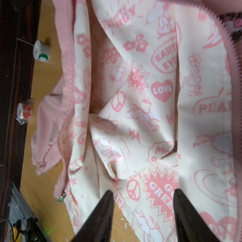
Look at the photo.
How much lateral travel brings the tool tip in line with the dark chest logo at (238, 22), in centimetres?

10.6 centimetres to the right

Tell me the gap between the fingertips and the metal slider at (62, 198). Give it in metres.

Roughly 0.333 metres

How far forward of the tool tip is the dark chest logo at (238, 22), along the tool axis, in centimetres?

Roughly 11.1 centimetres

